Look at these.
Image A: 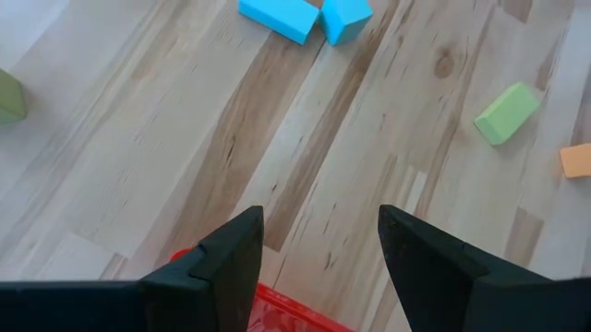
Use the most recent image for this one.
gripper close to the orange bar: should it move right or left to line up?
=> right
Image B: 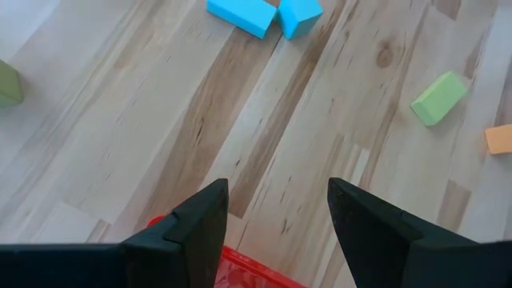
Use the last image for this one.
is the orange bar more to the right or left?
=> right
